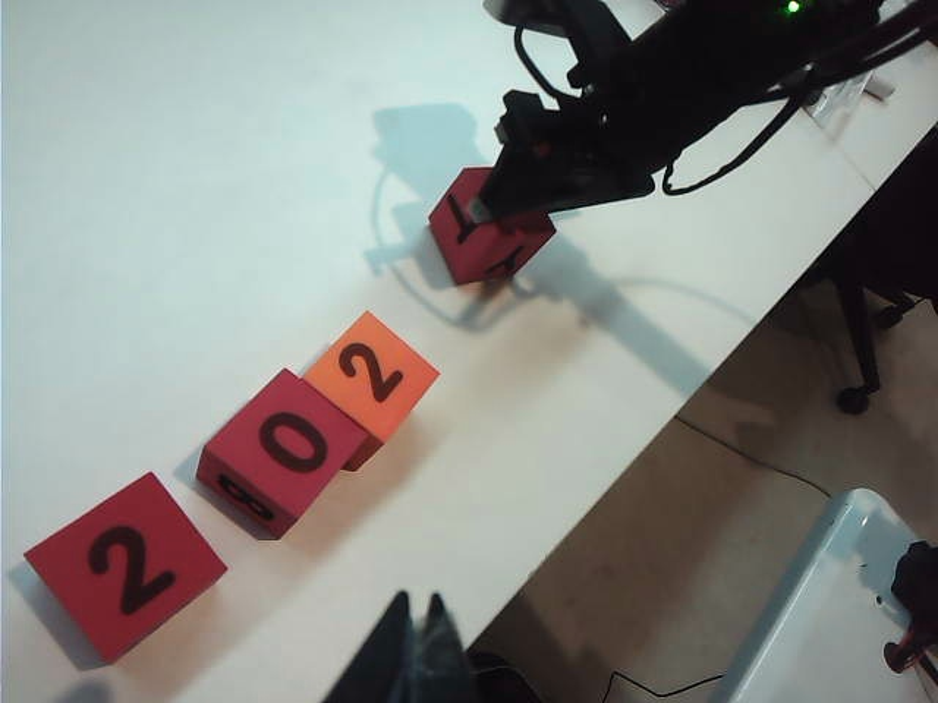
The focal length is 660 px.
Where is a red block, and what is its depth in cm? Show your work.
Pixel: (122, 567)
Endpoints: (87, 513), (168, 617)
Size in the image = sqrt((168 - 87)^2 + (617 - 513)^2) = 132 px
Real size: about 5.0 cm
Depth = focal length * real size / size in the image = 660 * 5.0 / 132 = 25.0 cm
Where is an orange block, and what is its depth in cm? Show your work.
Pixel: (370, 372)
Endpoints: (322, 355), (399, 426)
Size in the image = sqrt((399 - 322)^2 + (426 - 355)^2) = 105 px
Real size: about 5.0 cm
Depth = focal length * real size / size in the image = 660 * 5.0 / 105 = 31.4 cm
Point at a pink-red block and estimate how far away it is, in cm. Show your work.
Pixel: (271, 460)
Endpoints: (233, 503), (325, 398)
Size in the image = sqrt((325 - 233)^2 + (503 - 398)^2) = 140 px
Real size: about 6.4 cm
Depth = focal length * real size / size in the image = 660 * 6.4 / 140 = 30.2 cm
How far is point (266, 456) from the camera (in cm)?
28.7
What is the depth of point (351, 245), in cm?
41.2
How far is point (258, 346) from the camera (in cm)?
36.0
